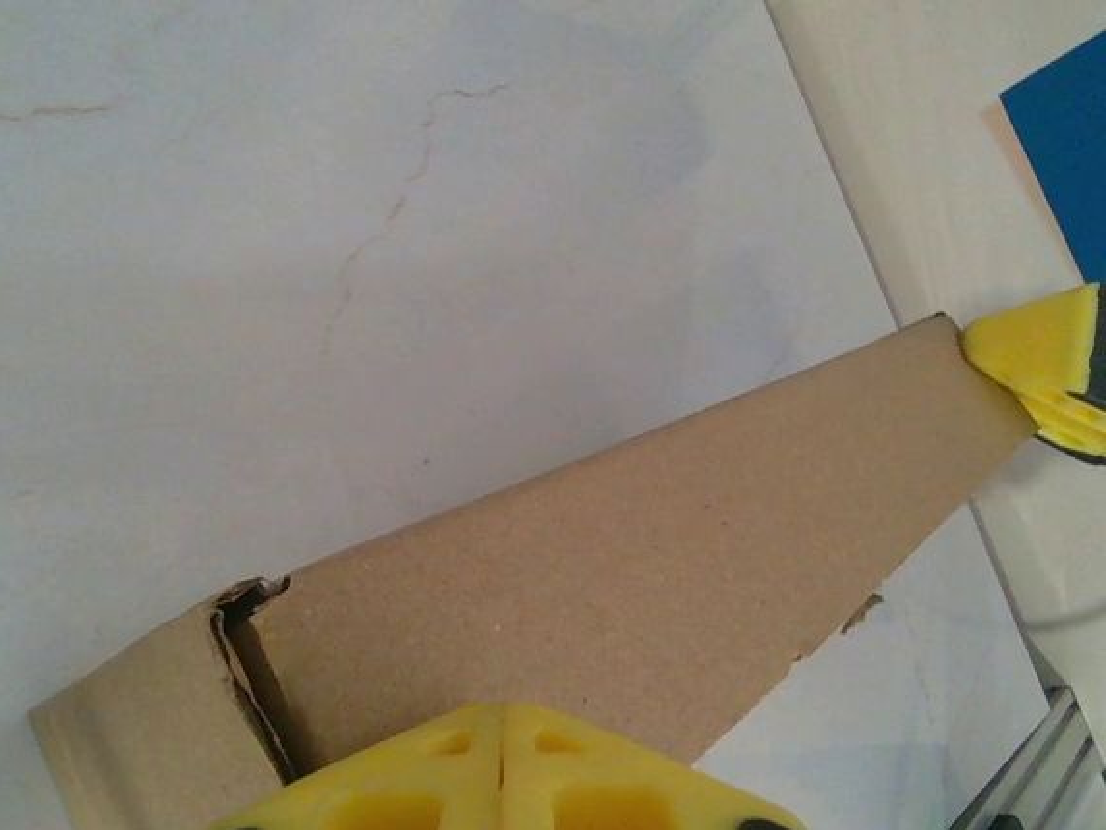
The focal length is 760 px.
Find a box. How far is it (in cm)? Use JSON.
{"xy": [635, 589], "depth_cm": 13.3}
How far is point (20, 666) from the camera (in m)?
0.206
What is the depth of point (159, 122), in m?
0.284
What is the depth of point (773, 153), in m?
0.617
